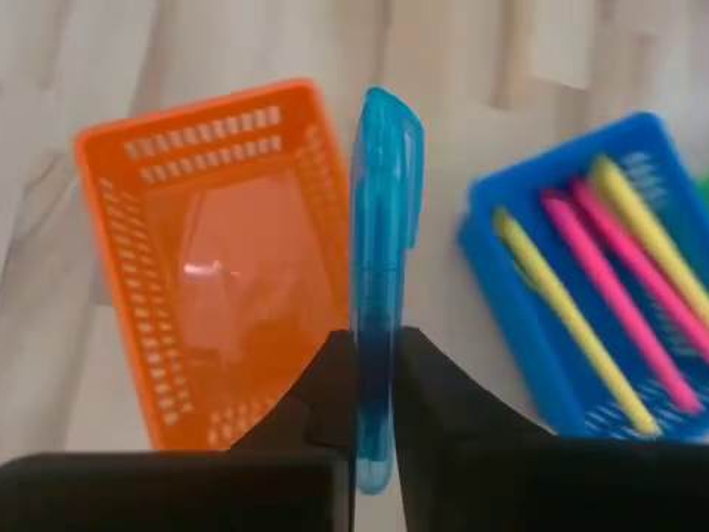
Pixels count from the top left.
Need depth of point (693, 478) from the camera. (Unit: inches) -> Its depth is about 1.5 in.
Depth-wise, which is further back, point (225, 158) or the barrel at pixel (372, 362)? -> Probably point (225, 158).
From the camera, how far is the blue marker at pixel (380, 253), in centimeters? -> The camera is 10.2 cm from the blue marker at pixel (380, 253).
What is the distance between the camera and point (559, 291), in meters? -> 0.261 m, roughly.
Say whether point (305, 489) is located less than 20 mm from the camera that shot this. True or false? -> False.
